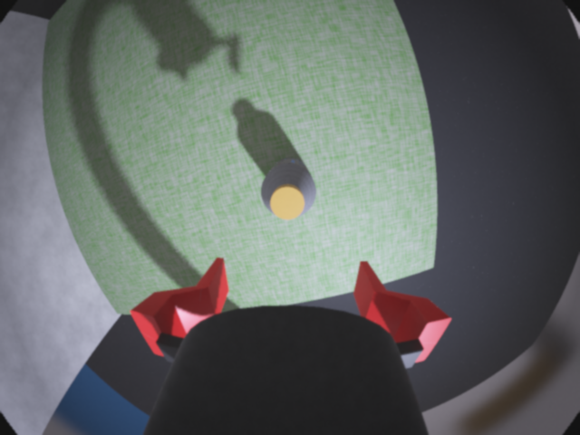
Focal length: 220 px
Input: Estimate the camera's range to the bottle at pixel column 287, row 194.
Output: 7.4in
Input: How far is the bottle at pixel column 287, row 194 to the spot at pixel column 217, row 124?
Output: 7.6in
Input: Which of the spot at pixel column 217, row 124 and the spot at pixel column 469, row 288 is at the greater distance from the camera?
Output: the spot at pixel column 469, row 288
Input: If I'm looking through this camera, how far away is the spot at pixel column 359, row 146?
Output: 11.9in
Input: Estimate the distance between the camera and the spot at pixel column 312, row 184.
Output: 8.7in
